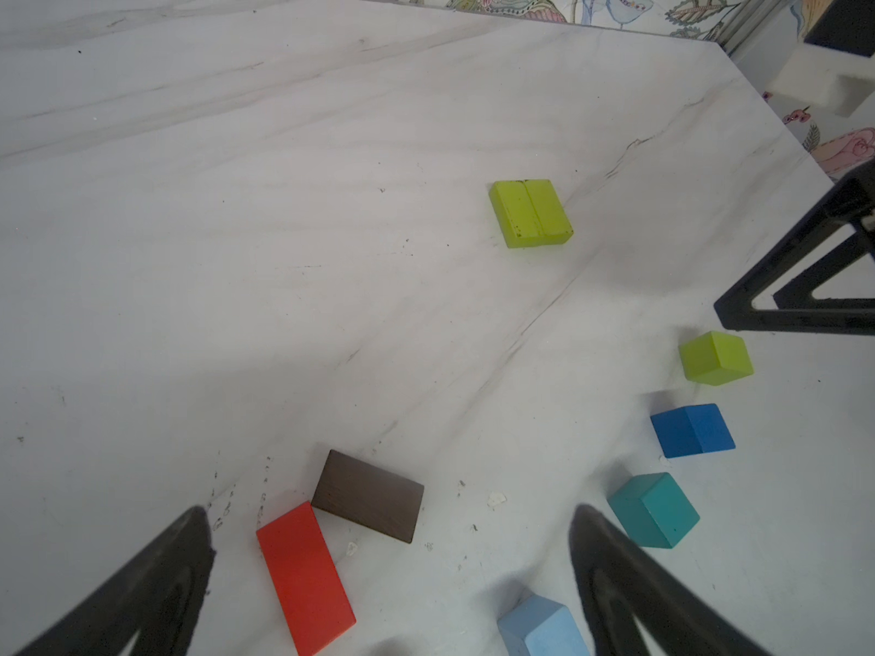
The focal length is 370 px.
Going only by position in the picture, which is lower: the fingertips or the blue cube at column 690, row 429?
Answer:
The fingertips.
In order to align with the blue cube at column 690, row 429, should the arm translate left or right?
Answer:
Right.
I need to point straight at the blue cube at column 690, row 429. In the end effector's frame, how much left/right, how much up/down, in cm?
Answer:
Right by 20.9cm, down by 9.1cm.
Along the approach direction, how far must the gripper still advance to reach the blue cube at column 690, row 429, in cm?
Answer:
13.2cm.
